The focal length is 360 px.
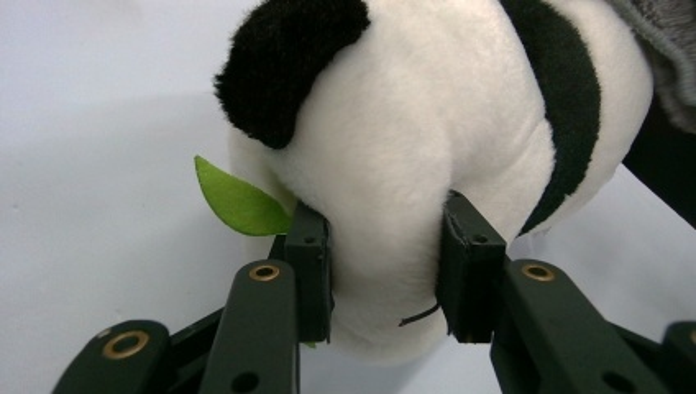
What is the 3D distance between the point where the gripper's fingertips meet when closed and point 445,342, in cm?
11.6

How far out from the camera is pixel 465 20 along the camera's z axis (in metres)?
0.107

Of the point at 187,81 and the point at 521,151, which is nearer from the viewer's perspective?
the point at 521,151

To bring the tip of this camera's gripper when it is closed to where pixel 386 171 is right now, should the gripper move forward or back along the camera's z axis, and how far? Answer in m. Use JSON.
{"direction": "back", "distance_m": 0.025}

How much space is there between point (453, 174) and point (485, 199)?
20 mm

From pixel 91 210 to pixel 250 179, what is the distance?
86 mm

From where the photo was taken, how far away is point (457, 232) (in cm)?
7.9

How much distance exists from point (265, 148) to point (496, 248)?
6.3 centimetres

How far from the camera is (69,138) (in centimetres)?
16.5

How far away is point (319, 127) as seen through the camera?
82mm

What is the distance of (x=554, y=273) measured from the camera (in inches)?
2.71

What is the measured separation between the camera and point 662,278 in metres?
0.338

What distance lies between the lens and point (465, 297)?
0.248 ft

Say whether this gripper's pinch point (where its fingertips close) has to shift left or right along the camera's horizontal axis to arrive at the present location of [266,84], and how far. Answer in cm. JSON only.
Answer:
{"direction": "left", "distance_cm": 2.7}

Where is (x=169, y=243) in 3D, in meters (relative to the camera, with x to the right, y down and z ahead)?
(-0.080, 0.021, 0.159)

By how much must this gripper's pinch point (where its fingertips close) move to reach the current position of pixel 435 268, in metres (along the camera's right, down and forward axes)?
(0.013, 0.011, -0.022)

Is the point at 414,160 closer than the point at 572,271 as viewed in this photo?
Yes

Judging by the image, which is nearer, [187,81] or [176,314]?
[176,314]

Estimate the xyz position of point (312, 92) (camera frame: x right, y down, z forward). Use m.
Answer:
(-0.008, -0.024, 0.081)

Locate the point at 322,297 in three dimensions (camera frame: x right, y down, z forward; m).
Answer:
(-0.006, 0.022, 0.079)

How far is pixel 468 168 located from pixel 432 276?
0.099ft

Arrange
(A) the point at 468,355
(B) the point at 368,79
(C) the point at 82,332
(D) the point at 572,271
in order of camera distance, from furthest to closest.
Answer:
(D) the point at 572,271 > (A) the point at 468,355 > (C) the point at 82,332 > (B) the point at 368,79

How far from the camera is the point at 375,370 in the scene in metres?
0.168

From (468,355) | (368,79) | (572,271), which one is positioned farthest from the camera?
(572,271)

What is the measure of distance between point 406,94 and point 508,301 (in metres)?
0.058

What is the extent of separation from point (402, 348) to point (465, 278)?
5.8cm

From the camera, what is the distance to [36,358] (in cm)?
11.9
